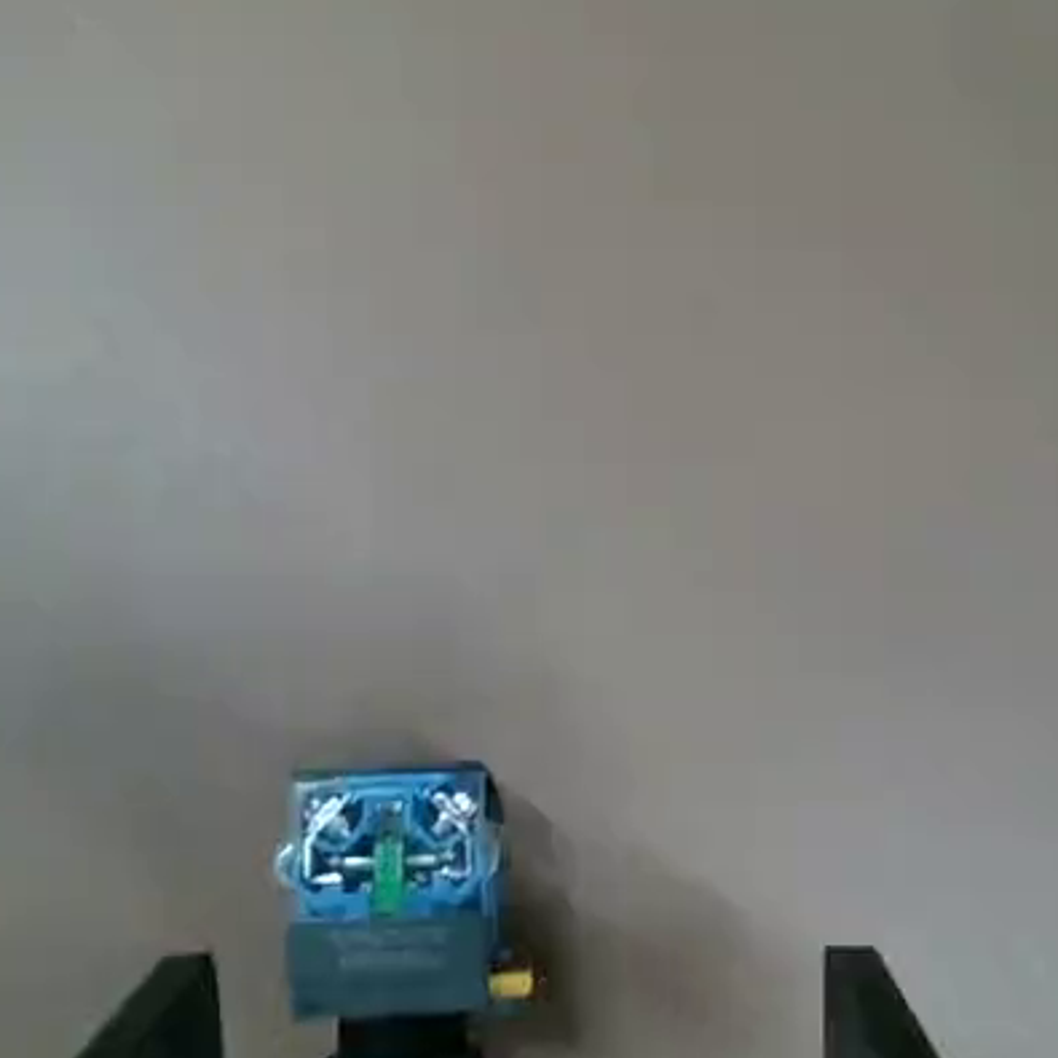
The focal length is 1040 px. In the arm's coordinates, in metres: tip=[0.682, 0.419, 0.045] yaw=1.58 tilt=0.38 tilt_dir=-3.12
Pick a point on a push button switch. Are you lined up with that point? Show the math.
Push button switch: pixel (389, 981)
Spot straight below the gripper: (530, 959)
Gap right in the image ≈ -0.019 m
Gap up in the image ≈ -0.003 m
Image right, in the arm's axes = (cos(yaw), sin(yaw)) = (cos(1.58), sin(1.58)) = (-0.009, 1.000)
Image up, in the arm's axes = (-sin(yaw), cos(yaw)) = (-1.000, -0.009)
Move = gap right * image right + gap up * image up = -0.019 * (-0.009, 1.000) + (-0.003) * (-1.000, -0.009) = (0.003, -0.019) m
Target = tip + move = (0.682, 0.419) + (0.003, -0.019) = (0.685, 0.400) m
Length of the move = sqrt(0.003^2 + (-0.019)^2) = 0.019 m
Lined up (within 0.02 m)? 0.019 < 0.02, so yes
